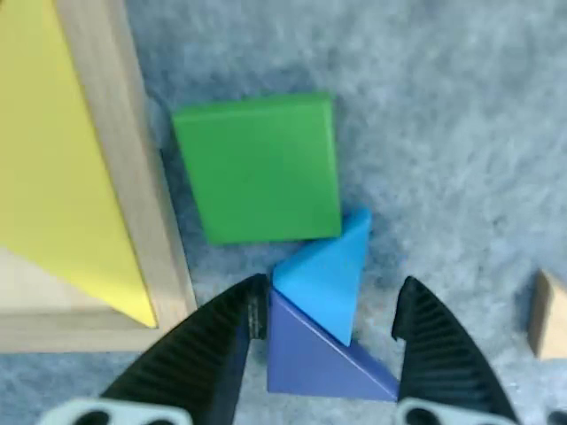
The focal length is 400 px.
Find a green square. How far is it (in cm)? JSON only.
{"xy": [258, 169], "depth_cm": 9.3}
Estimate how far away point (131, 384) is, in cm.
7.9
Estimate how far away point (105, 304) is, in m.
0.127
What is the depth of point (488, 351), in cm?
14.0
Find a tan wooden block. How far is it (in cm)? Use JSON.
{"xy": [548, 313], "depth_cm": 11.9}
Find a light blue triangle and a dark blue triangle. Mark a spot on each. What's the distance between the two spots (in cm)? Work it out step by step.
Light blue triangle: at (323, 270), depth ≈ 11.1 cm
Dark blue triangle: at (319, 363), depth ≈ 12.9 cm
Gap across the image ≈ 3.2 cm
Depth gap = 12.9 − 11.1 = 1.8 cm
Distance = √(gap across the image² + depth gap²) = √(3.2² + 1.8²) = 3.7 cm
